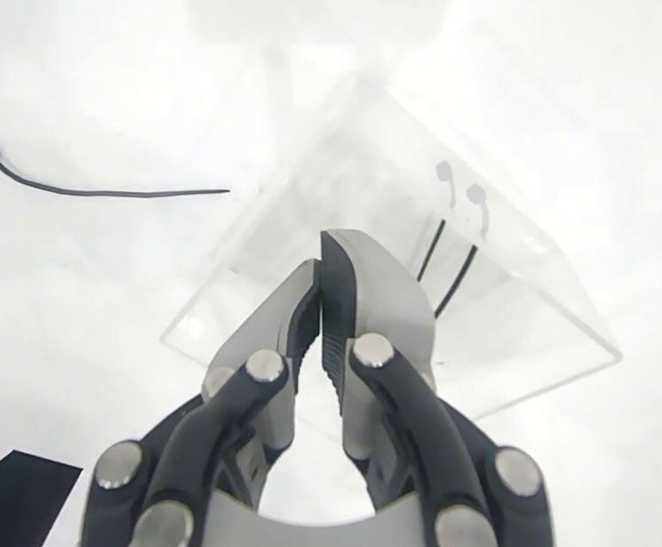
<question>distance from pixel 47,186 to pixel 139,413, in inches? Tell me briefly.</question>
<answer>The real-world distance between pixel 47,186 and pixel 139,413 is approximately 6.3 in.</answer>
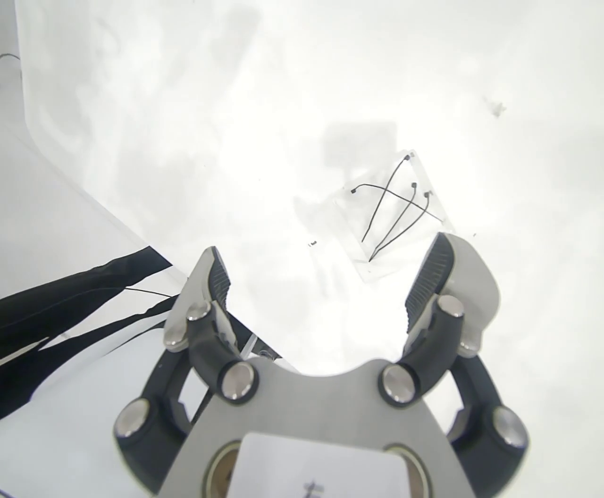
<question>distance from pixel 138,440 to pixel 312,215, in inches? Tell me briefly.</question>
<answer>The real-world distance between pixel 138,440 and pixel 312,215 is approximately 8.2 in.</answer>
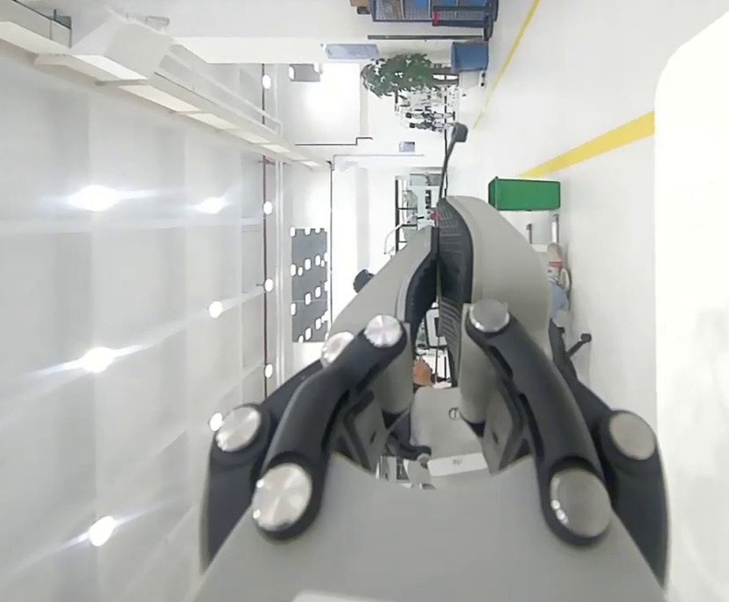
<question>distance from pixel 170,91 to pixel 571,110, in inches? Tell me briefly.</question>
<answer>The real-world distance between pixel 170,91 and pixel 571,110 is approximately 180.9 in.</answer>
